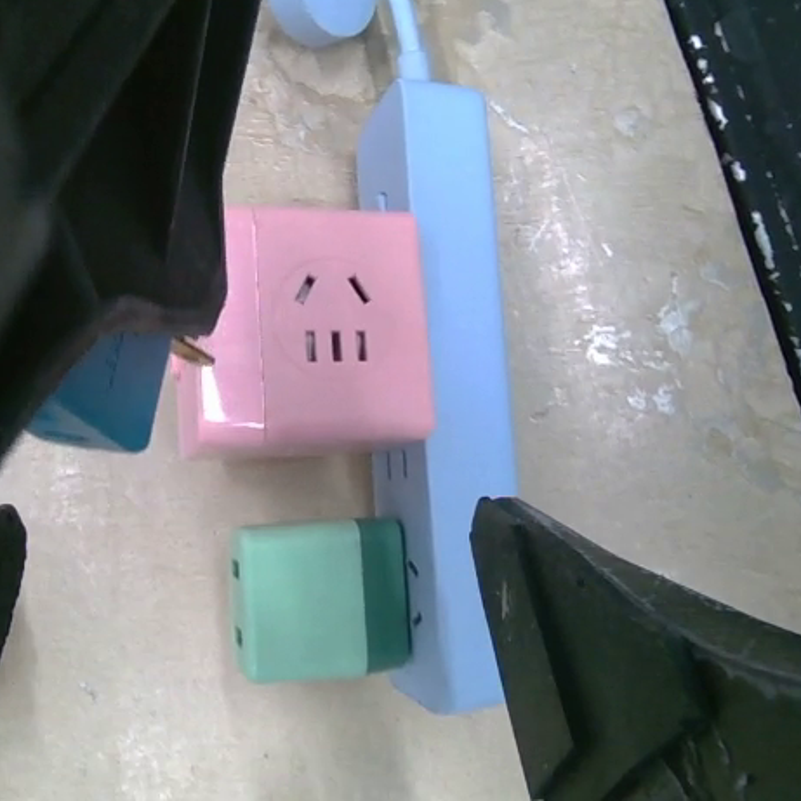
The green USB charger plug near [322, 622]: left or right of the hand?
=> Right.
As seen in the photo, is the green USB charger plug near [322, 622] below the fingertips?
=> Yes.
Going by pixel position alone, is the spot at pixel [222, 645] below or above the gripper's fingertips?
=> Below.
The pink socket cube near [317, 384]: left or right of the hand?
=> Right.
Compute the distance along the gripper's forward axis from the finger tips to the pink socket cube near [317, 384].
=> 1.6 inches.
